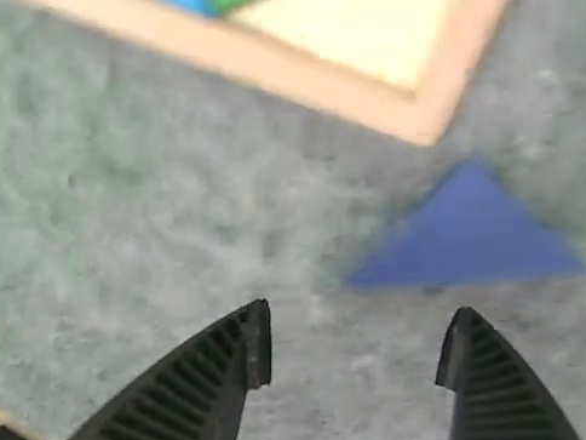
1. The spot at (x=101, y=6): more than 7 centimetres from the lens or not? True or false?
True.
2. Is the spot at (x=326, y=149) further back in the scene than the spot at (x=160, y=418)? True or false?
True.
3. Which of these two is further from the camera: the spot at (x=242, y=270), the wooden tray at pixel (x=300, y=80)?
The spot at (x=242, y=270).
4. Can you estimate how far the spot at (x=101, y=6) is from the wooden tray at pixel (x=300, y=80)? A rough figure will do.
Approx. 5 centimetres.
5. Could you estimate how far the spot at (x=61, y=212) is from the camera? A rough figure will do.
Approx. 15 centimetres.
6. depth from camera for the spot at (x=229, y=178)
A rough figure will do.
Approx. 15 centimetres.
